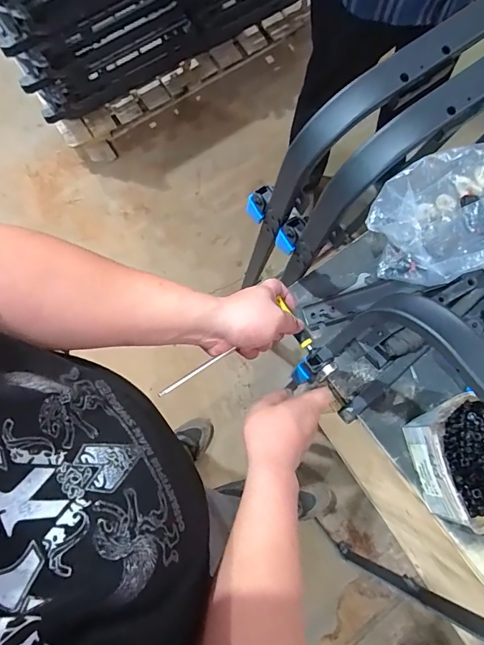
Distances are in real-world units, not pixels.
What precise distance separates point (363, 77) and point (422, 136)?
0.254 ft

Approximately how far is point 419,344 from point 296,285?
209mm

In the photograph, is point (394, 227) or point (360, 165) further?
point (394, 227)

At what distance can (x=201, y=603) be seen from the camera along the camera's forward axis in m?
0.326

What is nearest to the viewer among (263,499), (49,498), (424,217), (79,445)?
(49,498)

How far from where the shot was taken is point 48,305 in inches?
13.99

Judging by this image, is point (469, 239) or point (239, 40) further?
point (239, 40)

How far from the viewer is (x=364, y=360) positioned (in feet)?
2.061

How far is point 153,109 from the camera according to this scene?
1600mm

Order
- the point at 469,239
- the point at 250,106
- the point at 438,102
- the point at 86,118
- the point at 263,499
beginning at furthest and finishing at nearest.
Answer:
the point at 250,106 → the point at 86,118 → the point at 469,239 → the point at 263,499 → the point at 438,102

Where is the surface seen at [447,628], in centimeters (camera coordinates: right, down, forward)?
(67.2, 100.1, 126.7)

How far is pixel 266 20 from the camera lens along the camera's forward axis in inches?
62.95

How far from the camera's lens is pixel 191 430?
1.300 m

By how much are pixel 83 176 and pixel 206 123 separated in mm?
522

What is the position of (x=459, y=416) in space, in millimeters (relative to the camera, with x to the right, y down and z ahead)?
(317, 137, 577)

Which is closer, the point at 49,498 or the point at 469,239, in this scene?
the point at 49,498

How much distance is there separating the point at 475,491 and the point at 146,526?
49.2cm

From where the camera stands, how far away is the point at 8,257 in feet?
1.140

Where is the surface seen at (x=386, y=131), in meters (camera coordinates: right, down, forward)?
(0.126, -0.165, 0.361)

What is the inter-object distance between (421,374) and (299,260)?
0.265 meters

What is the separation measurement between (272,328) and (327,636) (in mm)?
1262

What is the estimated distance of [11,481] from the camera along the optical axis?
243 millimetres

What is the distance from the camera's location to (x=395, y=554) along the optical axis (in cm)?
128.1
